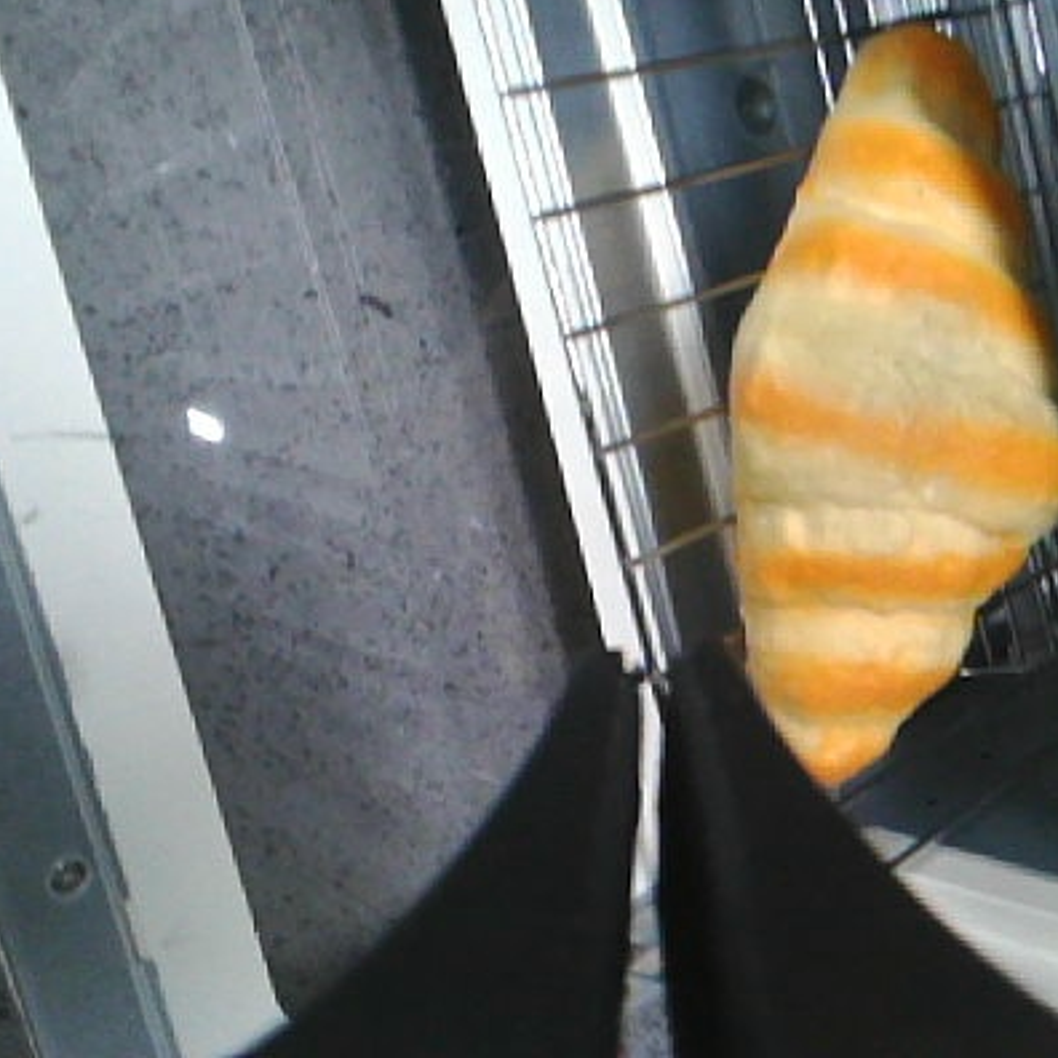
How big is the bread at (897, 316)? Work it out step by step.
Physical size ≈ 13.7 cm
Edges: (884, 34), (917, 704)
Size in pixels = √((917 - 884)² + (704 - 34)²) = 671 px
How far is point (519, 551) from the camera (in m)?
0.316
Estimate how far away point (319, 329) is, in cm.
28.6
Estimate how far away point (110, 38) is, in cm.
26.0
